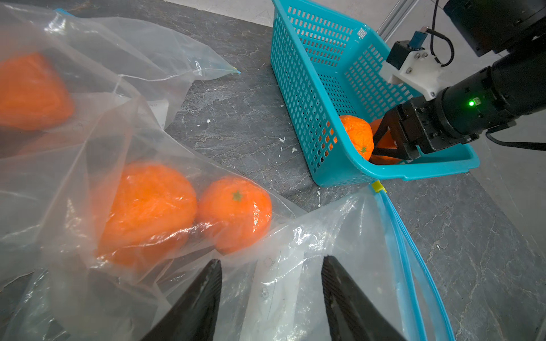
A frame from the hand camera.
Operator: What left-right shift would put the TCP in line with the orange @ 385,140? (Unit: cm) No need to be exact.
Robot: Right: 16 cm
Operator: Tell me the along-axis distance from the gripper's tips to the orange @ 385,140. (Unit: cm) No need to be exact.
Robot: 19 cm
